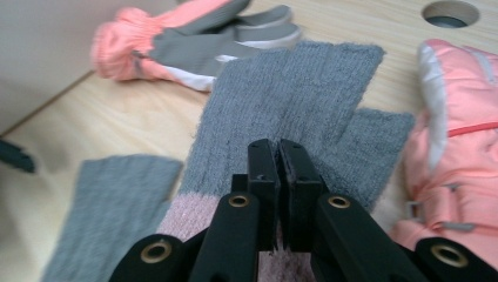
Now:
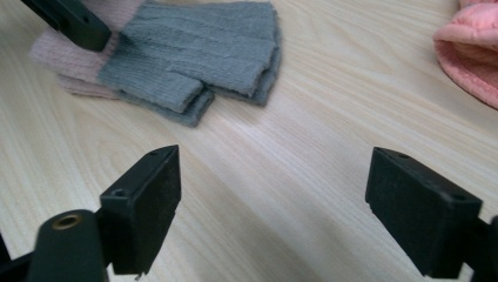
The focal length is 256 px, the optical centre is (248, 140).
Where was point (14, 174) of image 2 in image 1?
out of view
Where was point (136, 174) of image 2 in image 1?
on the gripper
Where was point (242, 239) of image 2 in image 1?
out of view
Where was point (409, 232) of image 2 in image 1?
on the gripper
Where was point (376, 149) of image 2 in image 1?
on the gripper
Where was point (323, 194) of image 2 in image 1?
out of view
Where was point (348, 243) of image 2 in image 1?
out of view
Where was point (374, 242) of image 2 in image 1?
out of view
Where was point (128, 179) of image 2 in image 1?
on the gripper
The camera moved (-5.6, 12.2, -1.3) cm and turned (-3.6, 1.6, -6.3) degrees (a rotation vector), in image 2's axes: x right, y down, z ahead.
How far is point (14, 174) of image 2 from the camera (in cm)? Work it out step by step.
Same point in image 1: out of view, so can't triangulate
Depth by eye: about 16.2 cm
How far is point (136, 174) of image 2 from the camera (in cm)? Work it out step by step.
Same point in image 1: it moves with the camera, so can't triangulate
Depth by eye: about 7.0 cm
